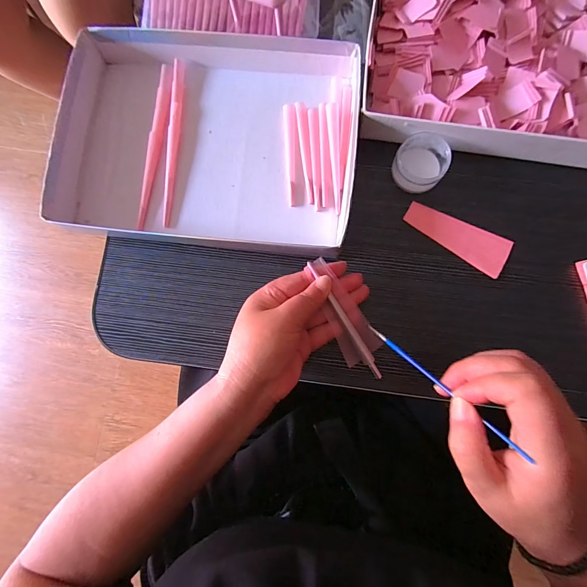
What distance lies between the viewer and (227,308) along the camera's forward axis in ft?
1.10

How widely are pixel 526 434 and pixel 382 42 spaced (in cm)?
38.0

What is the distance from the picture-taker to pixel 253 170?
0.35m

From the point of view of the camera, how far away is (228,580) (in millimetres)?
182

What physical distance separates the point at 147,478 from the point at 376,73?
0.43m

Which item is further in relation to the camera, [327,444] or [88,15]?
[88,15]

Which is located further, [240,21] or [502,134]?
[240,21]

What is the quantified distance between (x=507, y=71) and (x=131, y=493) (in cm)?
51.0

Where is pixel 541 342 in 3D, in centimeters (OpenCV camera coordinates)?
(24.5, 4.8, 32.1)

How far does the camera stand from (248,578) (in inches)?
7.13

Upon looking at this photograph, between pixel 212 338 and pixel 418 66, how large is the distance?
348 mm

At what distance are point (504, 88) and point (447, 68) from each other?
0.06m

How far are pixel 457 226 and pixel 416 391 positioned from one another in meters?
0.17

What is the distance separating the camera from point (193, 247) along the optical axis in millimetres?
344

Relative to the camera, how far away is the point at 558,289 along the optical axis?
32.8 cm

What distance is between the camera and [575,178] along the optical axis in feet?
1.10

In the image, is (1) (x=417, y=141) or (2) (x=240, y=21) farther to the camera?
(2) (x=240, y=21)

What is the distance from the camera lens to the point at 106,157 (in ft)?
1.18

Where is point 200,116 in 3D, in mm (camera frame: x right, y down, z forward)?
(-103, -195, 359)

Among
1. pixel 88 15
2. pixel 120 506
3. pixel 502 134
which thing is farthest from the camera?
pixel 88 15

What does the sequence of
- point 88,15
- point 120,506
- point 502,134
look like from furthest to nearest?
point 88,15 → point 502,134 → point 120,506

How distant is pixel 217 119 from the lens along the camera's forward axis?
14.15 inches

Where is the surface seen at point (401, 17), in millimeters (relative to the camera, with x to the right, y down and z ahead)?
(111, -284, 335)
